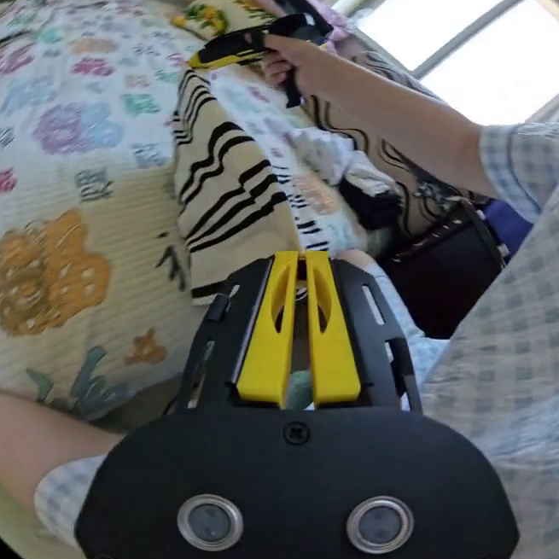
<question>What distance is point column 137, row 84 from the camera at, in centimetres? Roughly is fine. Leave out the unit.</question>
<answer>52</answer>
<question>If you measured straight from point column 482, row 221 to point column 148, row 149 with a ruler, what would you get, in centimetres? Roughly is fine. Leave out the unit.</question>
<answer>110</answer>
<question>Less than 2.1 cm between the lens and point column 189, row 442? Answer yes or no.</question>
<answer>No</answer>
